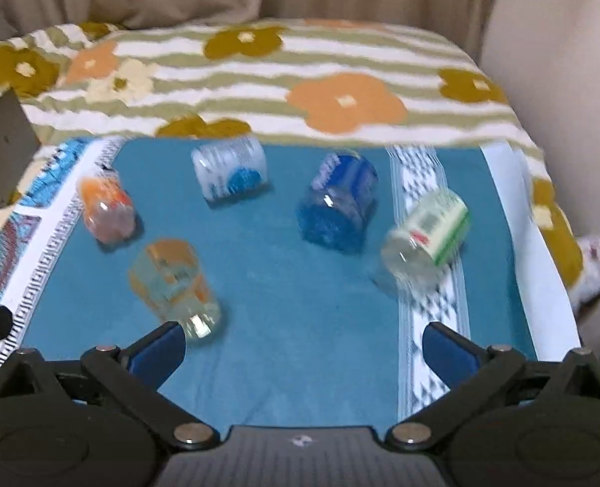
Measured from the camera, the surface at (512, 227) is 39.3 centimetres away.
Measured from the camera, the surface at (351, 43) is 104.6 centimetres away.
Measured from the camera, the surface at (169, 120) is 85.8 centimetres away.
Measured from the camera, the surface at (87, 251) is 38.6 centimetres away.
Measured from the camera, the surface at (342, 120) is 82.9 centimetres away.
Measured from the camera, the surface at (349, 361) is 31.6 centimetres away.
